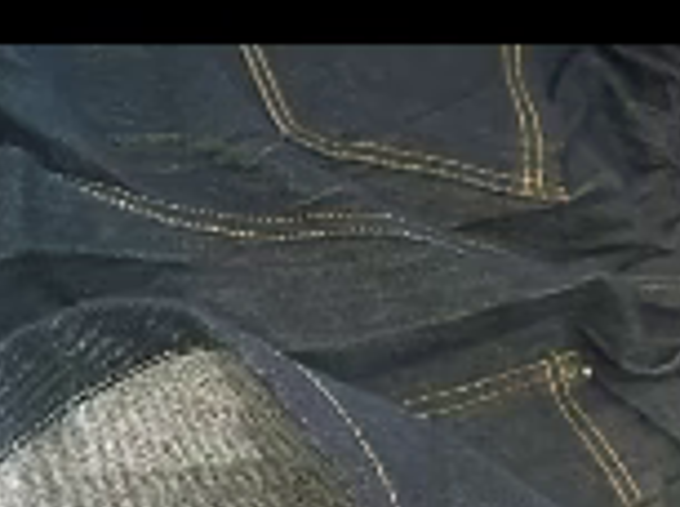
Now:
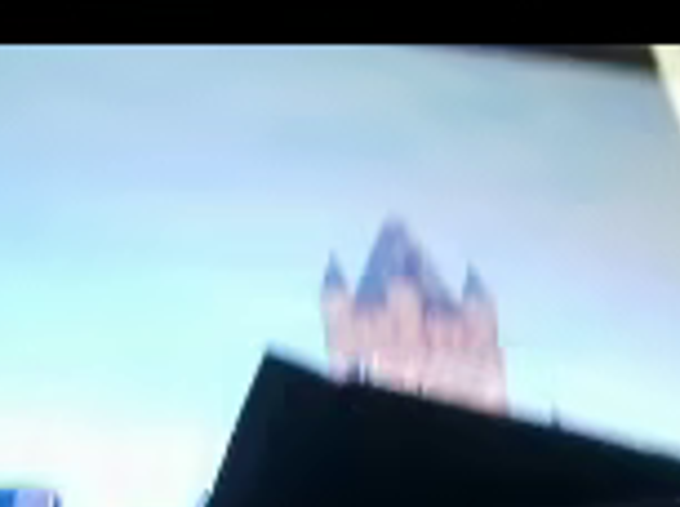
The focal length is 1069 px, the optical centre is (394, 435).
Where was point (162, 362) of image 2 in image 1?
out of view
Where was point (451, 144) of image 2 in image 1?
out of view
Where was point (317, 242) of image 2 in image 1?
out of view
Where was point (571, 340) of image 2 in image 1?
out of view
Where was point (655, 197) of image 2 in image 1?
out of view
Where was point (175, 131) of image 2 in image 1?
out of view
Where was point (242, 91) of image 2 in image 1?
out of view
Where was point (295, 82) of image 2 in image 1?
out of view
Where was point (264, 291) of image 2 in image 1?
out of view
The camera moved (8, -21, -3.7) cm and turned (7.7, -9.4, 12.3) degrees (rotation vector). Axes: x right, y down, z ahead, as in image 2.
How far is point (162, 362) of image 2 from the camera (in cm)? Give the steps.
Same point in image 1: out of view, so can't triangulate
Depth ≈ 57.1 cm
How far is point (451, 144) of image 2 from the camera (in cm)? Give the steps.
Same point in image 1: out of view, so can't triangulate
Depth ≈ 72.5 cm
